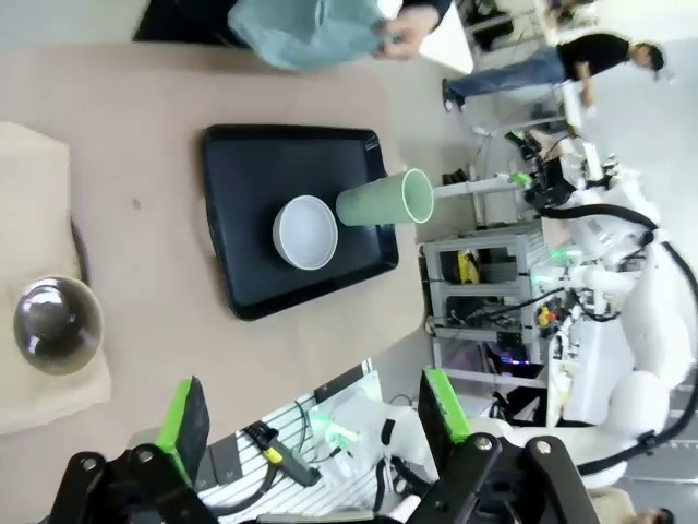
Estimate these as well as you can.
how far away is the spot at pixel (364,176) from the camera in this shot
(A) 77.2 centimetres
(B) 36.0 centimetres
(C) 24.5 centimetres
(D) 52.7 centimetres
A
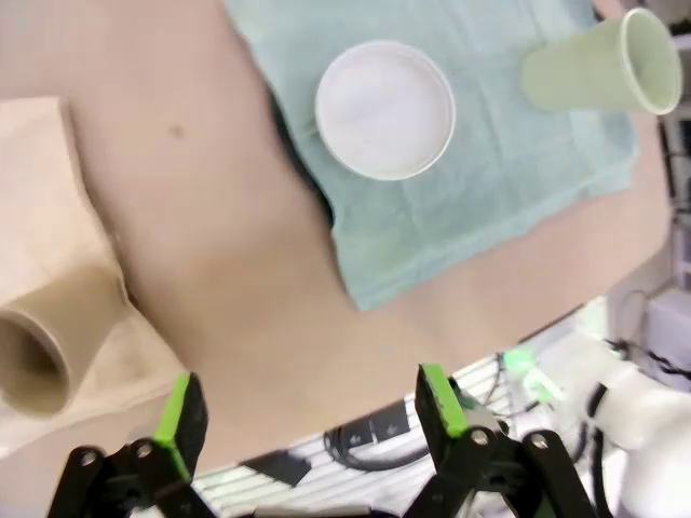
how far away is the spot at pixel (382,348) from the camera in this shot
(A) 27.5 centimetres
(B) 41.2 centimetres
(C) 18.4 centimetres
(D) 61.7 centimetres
B
